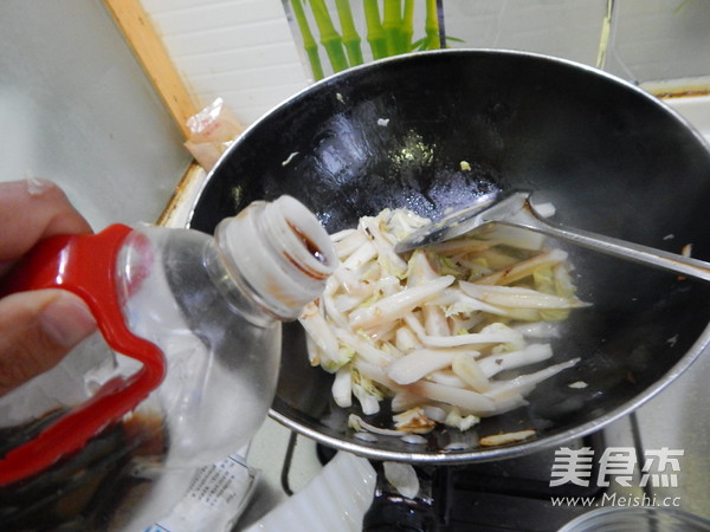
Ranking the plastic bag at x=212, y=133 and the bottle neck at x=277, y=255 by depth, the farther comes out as the plastic bag.
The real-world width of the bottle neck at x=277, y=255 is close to 3.9 cm.
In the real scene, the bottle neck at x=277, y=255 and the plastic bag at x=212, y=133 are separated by 45.0 cm, point to point.
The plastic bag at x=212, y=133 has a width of 6.3 cm.
